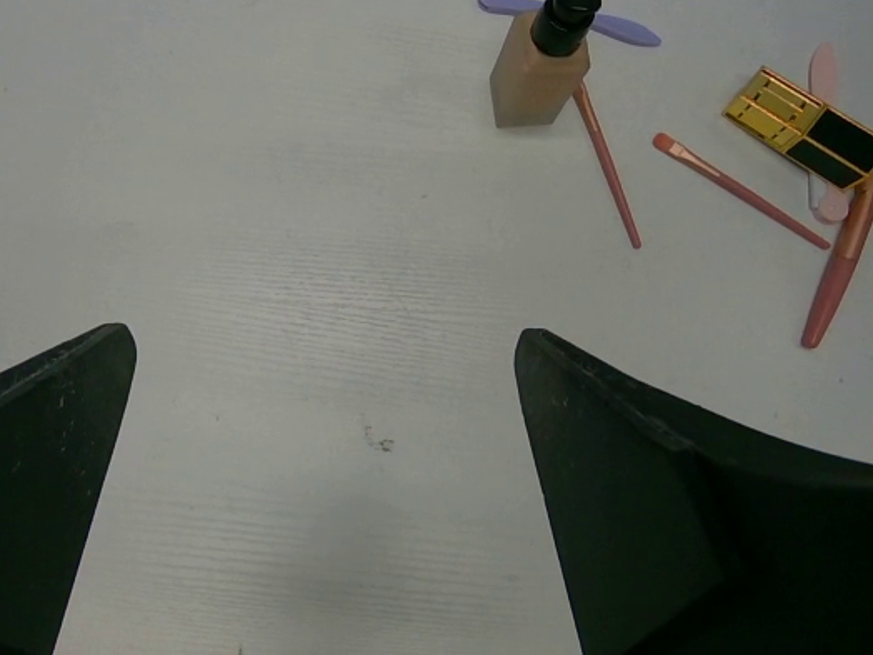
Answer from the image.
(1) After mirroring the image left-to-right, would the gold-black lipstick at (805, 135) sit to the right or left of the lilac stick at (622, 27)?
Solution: left
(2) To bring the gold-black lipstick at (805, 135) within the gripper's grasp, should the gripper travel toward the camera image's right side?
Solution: yes
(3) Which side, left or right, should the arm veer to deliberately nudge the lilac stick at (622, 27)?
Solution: right
